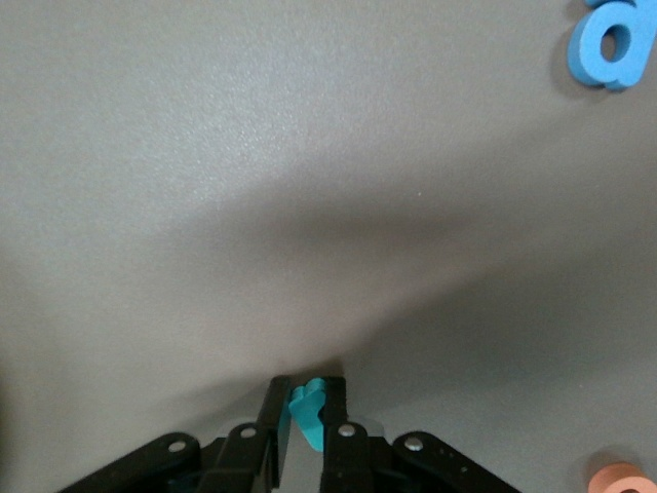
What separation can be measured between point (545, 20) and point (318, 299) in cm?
12.4

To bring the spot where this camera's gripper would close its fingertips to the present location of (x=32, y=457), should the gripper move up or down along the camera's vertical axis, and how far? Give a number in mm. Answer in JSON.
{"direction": "down", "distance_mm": 21}

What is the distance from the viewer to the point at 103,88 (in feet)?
0.44

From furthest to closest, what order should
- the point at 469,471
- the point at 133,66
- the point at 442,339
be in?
the point at 442,339
the point at 133,66
the point at 469,471

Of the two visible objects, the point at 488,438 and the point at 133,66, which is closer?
the point at 133,66

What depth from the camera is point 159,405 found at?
0.16 metres

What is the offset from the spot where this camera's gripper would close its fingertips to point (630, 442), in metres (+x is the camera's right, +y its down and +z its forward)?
(0.135, 0.017, 0.000)

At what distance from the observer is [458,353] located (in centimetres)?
15.5

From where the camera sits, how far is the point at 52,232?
0.14m

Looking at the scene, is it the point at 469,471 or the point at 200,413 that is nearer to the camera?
the point at 469,471

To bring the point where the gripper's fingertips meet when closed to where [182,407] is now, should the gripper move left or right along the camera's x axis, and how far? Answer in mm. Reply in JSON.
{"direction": "left", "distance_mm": 49}

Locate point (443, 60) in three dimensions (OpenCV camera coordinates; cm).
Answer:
(3.8, -6.5, 13.4)

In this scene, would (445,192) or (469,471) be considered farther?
(445,192)

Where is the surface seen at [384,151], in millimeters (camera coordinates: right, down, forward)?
(19, -35, 140)

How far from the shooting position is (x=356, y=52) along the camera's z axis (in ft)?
0.44

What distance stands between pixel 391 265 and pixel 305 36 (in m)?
0.08

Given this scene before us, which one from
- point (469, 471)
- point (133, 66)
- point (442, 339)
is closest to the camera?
point (469, 471)

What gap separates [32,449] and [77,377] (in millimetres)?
37

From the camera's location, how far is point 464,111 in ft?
0.45

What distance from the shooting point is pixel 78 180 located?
0.457 ft

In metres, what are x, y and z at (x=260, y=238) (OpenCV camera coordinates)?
(-0.026, -0.004, 0.145)

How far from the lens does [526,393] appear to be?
15.9cm

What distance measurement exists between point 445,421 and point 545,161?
10.7cm

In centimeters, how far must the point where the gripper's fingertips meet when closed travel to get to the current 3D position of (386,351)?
4.0

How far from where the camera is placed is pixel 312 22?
13.1 centimetres

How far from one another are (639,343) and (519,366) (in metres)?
0.05
